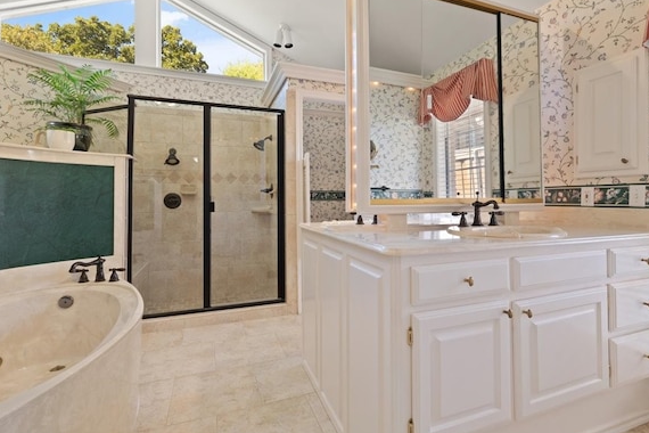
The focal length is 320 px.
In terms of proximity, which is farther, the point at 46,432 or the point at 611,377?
the point at 611,377

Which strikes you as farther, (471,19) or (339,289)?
(471,19)

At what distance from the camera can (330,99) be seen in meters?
3.15

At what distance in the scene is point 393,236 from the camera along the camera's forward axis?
1.42 meters

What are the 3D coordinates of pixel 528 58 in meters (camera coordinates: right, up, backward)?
(1.33, 1.02, -2.03)

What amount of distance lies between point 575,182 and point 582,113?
415mm

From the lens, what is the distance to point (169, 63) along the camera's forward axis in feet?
13.3

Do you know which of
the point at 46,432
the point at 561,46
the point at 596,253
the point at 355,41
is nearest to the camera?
the point at 46,432

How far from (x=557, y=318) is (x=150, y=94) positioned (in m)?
4.32

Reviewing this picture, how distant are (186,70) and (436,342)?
14.0 ft

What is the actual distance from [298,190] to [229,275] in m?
1.19

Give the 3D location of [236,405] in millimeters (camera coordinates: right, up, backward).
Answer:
(-461, -991, -1735)

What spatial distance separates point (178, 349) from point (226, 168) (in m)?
1.83

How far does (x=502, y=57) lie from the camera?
198cm

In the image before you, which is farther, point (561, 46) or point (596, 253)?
point (561, 46)

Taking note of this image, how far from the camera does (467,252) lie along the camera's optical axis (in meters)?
1.12

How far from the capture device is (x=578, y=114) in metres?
1.88

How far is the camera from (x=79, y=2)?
12.4ft

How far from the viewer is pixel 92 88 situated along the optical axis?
2.39m

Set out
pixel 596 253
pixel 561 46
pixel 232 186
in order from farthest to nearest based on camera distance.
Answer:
pixel 232 186
pixel 561 46
pixel 596 253

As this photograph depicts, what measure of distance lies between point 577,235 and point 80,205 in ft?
9.74

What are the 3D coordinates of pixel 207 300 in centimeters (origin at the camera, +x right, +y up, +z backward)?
(-111, -80, -316)

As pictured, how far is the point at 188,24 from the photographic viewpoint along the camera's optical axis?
420 centimetres
